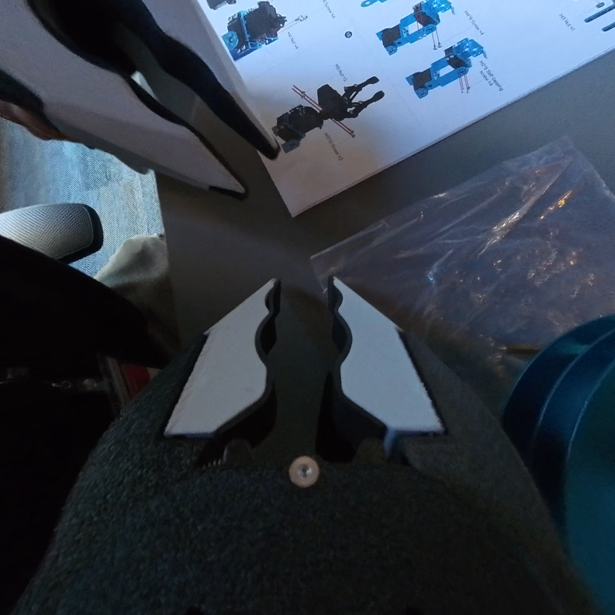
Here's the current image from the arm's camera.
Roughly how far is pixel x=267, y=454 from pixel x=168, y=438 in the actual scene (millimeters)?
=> 103 millimeters.
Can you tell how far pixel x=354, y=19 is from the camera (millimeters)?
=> 179 millimeters.
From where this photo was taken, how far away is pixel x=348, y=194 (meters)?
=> 0.166 meters.
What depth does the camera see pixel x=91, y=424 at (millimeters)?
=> 218 millimeters.
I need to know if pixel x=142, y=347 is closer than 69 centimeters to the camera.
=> Yep.
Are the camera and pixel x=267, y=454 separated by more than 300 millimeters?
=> Nope.
